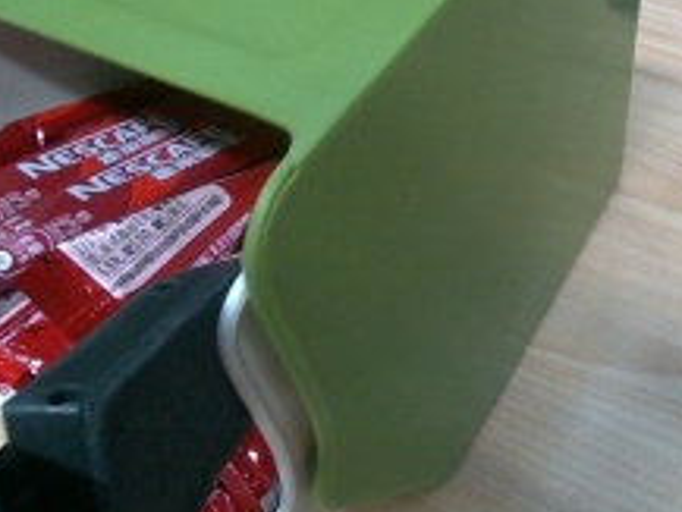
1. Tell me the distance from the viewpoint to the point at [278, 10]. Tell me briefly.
Along the camera's viewing axis, the point at [278, 10] is 10.4cm out.
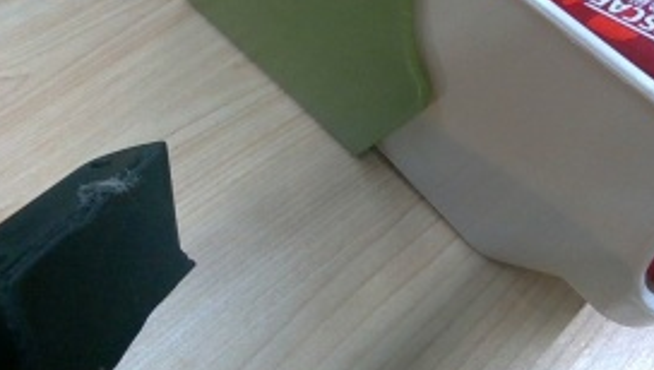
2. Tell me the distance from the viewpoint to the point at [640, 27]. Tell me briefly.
Along the camera's viewing axis, the point at [640, 27] is 13.6cm out.
